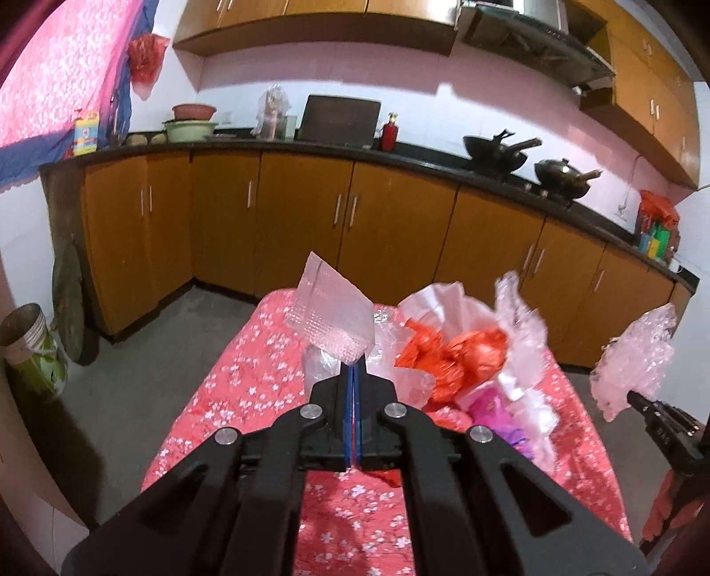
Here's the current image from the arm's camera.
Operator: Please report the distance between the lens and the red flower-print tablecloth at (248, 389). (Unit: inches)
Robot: 11
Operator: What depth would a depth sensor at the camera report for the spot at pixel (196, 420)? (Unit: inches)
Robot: 9
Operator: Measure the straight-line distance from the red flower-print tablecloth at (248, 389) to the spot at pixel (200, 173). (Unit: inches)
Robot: 44
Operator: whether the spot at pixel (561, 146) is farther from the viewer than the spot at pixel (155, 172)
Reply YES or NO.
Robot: YES
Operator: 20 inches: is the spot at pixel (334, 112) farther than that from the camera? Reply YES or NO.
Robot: YES
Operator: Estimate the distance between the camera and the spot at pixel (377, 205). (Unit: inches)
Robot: 37
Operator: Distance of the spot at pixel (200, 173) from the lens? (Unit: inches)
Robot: 40
